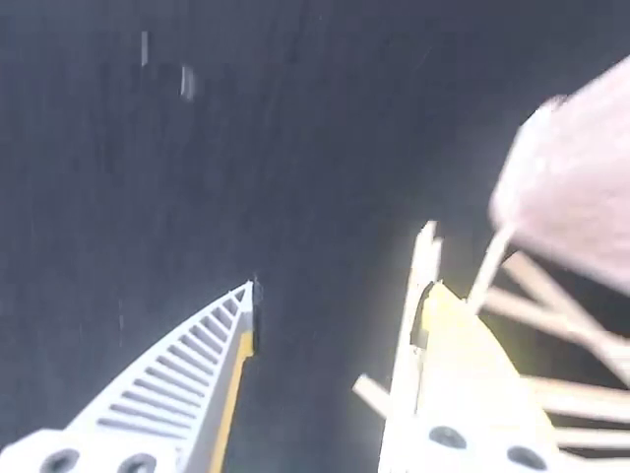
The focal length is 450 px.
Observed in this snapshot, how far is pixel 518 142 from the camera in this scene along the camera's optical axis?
0.257m

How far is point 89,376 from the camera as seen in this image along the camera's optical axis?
239 millimetres

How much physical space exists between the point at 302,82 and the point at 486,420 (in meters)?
0.223

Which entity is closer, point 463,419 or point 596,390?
point 463,419

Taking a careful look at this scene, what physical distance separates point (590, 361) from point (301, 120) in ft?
0.677

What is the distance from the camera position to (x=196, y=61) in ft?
0.871

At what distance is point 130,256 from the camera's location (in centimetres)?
24.8

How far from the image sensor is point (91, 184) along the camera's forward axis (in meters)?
0.255

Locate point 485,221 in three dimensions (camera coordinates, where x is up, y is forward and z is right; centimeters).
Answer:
(0.5, 25.3, 10.2)

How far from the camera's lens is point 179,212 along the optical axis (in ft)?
0.826

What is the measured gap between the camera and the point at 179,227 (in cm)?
25.0

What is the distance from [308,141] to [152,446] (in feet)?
0.682

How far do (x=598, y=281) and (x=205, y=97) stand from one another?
0.244m

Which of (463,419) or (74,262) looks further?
(74,262)

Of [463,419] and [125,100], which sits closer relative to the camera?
[463,419]

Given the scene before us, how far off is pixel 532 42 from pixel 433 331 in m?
0.231

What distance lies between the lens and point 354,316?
0.246 meters

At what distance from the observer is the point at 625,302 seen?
0.245 meters

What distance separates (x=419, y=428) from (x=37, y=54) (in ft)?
0.970

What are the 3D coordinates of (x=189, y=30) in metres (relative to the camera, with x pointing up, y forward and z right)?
(0.119, 0.268, -0.068)

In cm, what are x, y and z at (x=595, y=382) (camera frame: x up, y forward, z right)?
(-8.2, 24.0, 15.6)
